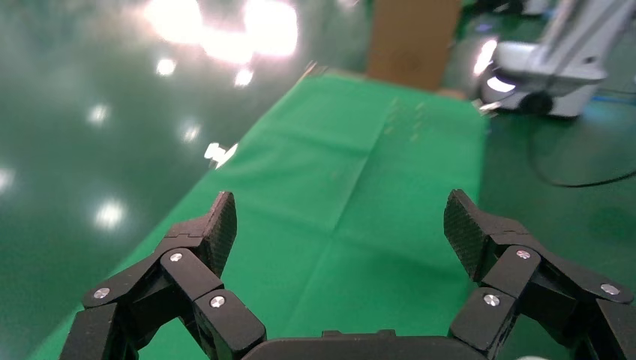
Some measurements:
Looking at the point at x=275, y=154 and the point at x=435, y=112, the camera sits closer to the point at x=275, y=154.
In this image, the depth of the point at x=425, y=217 is roughly 0.693 metres.
Between the point at x=274, y=176 and the point at x=337, y=119, the distance is 0.283 metres.
The Euclidean distance from the point at x=339, y=193 to the point at x=435, y=112 measures 0.455 metres.
